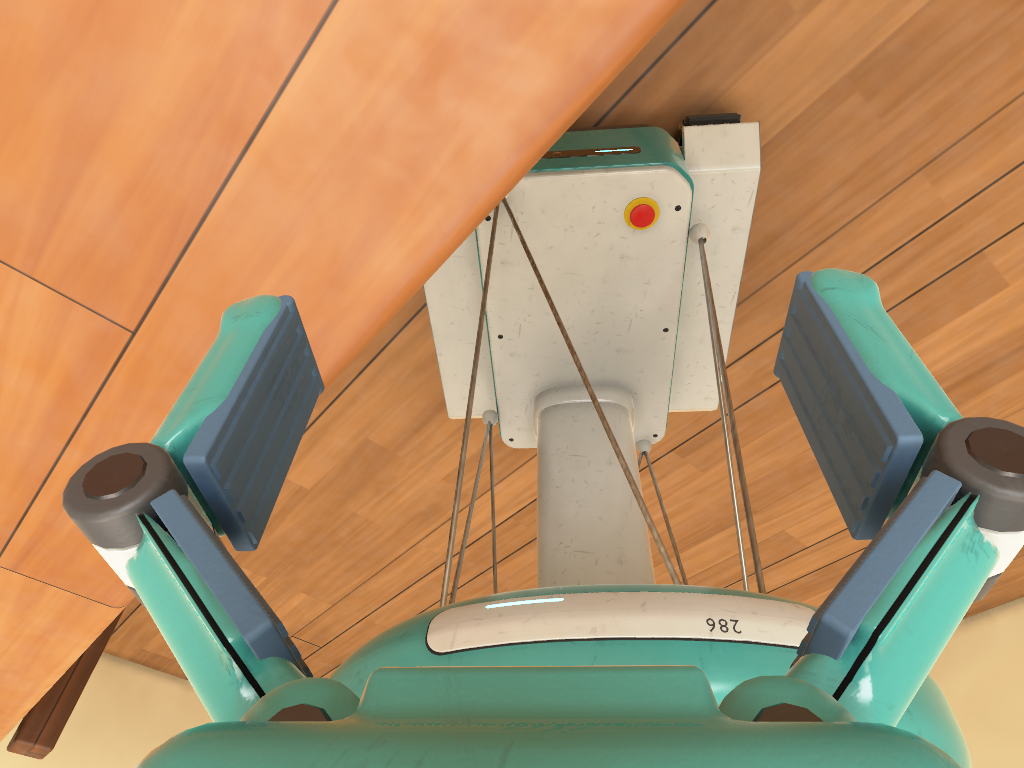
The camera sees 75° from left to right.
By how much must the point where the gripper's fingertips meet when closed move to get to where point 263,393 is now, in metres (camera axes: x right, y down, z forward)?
(-0.050, 0.013, -0.020)

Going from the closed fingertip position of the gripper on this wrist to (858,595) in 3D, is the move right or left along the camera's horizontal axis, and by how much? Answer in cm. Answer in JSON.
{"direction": "right", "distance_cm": 3.3}

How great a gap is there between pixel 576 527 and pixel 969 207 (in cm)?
86.2

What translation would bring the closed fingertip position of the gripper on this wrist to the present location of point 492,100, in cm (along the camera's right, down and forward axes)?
(-1.6, -13.1, 19.7)

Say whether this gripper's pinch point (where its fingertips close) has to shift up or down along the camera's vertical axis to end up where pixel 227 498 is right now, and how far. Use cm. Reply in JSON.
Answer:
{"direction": "down", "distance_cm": 2.9}

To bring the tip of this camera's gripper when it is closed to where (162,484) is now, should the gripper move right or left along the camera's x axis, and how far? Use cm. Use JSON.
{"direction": "left", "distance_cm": 5.6}

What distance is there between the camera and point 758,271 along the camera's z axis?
120.1cm

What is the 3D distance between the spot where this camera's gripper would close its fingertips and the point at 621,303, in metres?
0.88

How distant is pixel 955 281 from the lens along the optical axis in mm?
1202

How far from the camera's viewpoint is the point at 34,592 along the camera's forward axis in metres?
0.66

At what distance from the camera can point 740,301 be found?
1245mm

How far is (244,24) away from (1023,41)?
1.10 meters

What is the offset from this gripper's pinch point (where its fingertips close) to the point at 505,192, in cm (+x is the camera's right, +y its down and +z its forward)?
(-1.0, -9.6, 23.5)

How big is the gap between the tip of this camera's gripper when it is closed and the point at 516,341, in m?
0.91

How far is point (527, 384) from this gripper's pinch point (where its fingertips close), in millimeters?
971

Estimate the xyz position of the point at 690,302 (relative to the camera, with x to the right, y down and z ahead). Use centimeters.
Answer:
(28.7, -13.1, 106.5)

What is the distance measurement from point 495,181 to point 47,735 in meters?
1.26

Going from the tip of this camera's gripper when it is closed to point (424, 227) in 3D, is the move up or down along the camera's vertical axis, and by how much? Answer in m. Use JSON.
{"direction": "up", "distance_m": 0.079}

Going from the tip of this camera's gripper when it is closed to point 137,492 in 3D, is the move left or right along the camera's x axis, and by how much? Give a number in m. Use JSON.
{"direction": "left", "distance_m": 0.058}

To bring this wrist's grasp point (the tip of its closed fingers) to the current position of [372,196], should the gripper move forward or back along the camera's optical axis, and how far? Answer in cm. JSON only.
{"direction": "forward", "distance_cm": 23.3}
